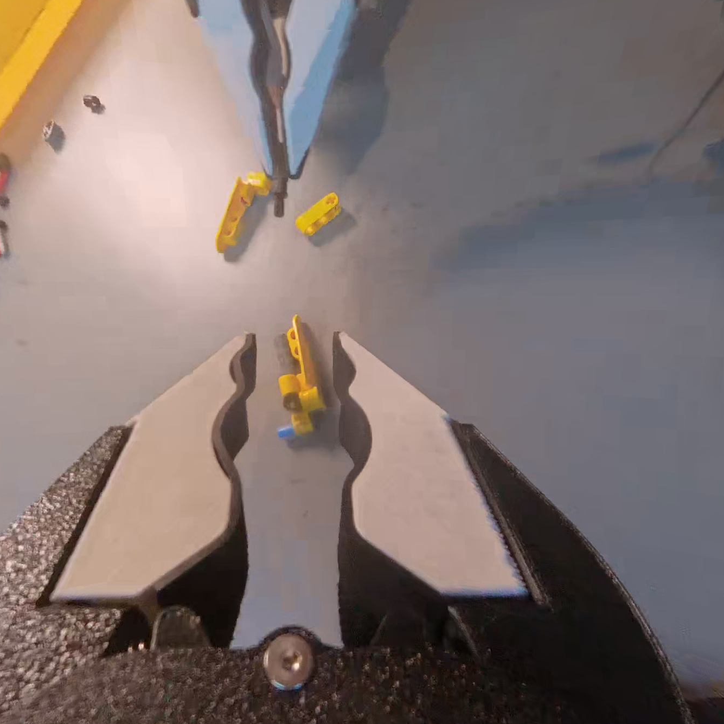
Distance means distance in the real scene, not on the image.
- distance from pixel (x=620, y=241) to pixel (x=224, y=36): 0.176 m.
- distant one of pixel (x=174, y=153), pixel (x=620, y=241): Pixel (x=174, y=153).
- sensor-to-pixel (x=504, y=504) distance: 0.081 m.
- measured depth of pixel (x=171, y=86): 0.278 m.
